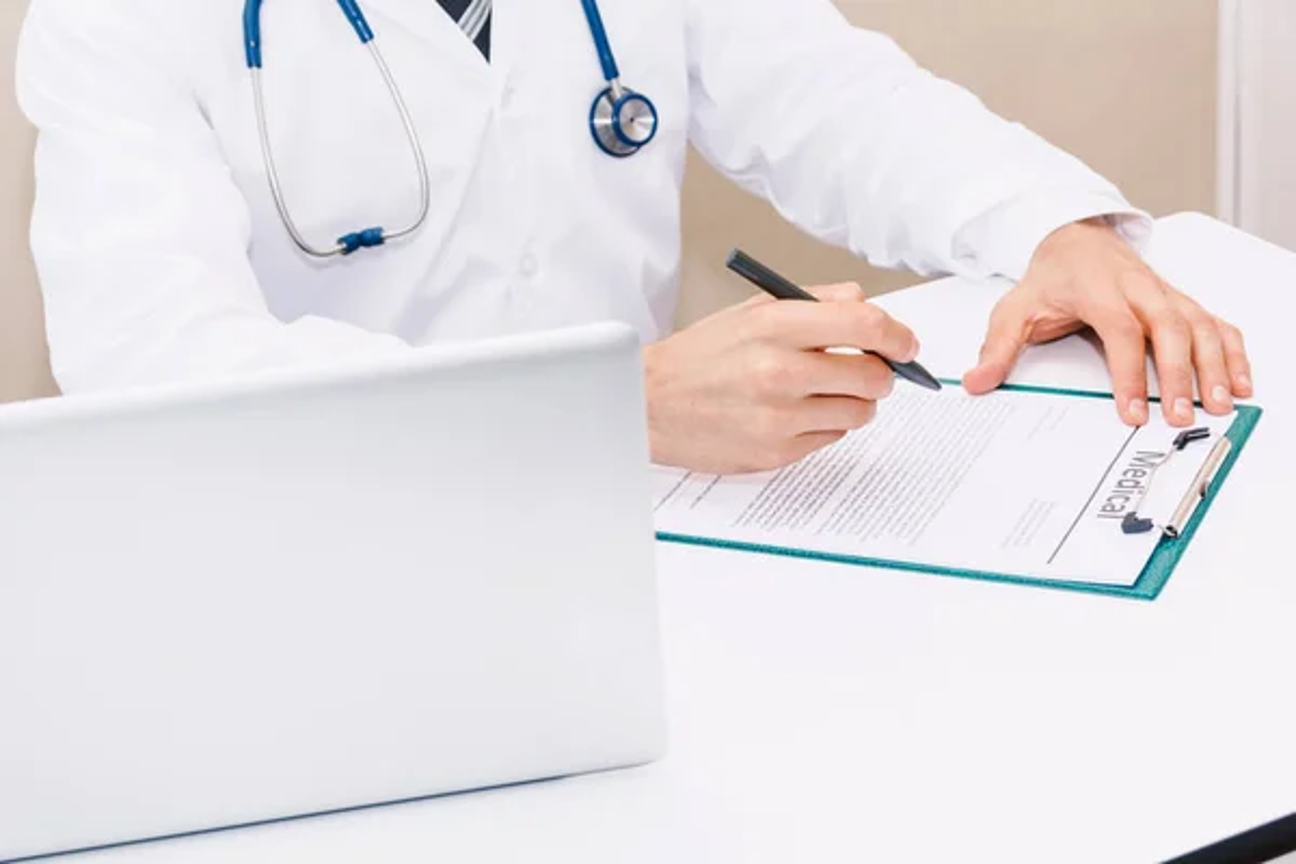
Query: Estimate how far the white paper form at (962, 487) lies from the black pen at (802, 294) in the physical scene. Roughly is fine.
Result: Approximately 118 millimeters.
